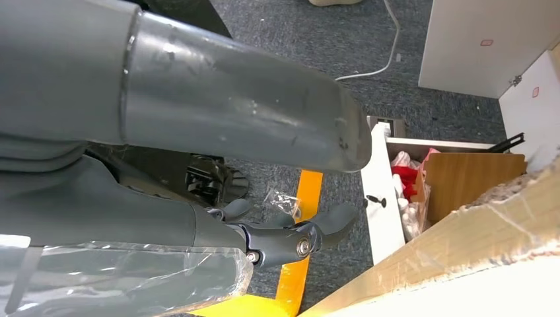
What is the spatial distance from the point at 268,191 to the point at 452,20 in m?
0.677

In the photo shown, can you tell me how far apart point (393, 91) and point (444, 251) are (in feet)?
3.189

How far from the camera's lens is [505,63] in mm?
825

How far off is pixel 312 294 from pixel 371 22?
1008mm

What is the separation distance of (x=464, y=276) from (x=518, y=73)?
1.076 meters

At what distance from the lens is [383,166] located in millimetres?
661

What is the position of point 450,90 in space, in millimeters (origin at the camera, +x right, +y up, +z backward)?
(571, 238, -939)

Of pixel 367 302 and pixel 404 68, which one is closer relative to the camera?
pixel 367 302

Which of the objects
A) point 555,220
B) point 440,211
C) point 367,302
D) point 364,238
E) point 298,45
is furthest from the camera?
point 298,45

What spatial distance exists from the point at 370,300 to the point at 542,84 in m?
0.984

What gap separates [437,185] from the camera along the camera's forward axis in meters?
0.570

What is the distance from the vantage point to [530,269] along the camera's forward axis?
0.160 ft

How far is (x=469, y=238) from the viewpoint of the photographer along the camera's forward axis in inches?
2.40

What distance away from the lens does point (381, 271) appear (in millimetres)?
114

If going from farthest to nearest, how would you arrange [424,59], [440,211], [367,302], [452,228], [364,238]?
[424,59] > [364,238] > [440,211] > [367,302] > [452,228]

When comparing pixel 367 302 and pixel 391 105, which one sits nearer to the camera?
pixel 367 302

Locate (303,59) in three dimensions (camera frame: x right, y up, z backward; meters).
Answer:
(0.088, 0.369, -1.021)

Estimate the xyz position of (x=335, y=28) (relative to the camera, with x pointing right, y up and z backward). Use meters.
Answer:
(0.217, 0.521, -1.097)

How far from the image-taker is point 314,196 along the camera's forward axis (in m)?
0.755

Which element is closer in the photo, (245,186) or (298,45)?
(245,186)

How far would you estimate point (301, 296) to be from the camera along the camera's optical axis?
64.4 cm

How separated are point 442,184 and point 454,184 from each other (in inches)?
0.95

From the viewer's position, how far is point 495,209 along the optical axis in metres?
0.054
